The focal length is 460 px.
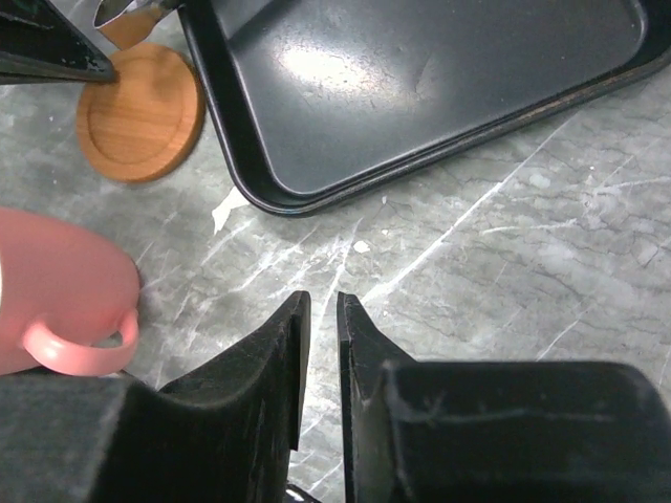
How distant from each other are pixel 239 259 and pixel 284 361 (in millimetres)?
183

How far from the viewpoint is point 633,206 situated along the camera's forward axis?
220 millimetres

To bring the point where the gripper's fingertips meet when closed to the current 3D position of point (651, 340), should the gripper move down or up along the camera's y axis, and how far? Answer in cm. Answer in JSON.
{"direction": "down", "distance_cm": 2.4}

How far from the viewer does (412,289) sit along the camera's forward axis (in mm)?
243

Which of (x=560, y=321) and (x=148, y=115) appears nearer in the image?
(x=560, y=321)

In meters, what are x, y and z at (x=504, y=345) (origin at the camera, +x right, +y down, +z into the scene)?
(0.086, 0.048, 0.229)

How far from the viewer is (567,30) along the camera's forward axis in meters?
0.23

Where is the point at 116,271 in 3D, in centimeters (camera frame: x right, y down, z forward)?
(-12.3, 1.1, 25.6)

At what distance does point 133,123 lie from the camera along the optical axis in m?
0.29

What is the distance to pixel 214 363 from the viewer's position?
90 millimetres

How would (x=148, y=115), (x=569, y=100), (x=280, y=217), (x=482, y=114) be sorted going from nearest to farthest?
(x=569, y=100) < (x=482, y=114) < (x=280, y=217) < (x=148, y=115)

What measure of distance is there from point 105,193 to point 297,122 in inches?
5.33

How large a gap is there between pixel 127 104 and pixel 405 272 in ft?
0.67

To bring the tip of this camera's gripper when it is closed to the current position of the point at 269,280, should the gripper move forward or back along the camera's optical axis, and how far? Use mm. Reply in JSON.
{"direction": "forward", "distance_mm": 113}

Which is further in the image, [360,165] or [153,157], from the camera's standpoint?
[153,157]

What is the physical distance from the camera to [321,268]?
0.839 feet

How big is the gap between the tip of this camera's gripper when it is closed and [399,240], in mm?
107

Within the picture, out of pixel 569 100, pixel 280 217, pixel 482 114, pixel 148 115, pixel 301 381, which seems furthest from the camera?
pixel 148 115

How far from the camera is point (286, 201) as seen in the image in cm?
25.1

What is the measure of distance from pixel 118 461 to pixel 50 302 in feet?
0.67

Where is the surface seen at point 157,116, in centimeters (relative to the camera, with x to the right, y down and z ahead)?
(-11.1, -8.4, 28.3)

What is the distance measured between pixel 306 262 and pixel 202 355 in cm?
8.4

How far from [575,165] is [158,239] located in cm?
24.0

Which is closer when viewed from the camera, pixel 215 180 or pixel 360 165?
pixel 360 165

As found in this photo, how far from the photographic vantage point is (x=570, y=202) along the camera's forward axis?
0.23 meters

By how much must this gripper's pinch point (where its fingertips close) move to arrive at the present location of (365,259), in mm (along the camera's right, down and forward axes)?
(20, -14, 101)

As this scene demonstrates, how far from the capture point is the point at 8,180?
315mm
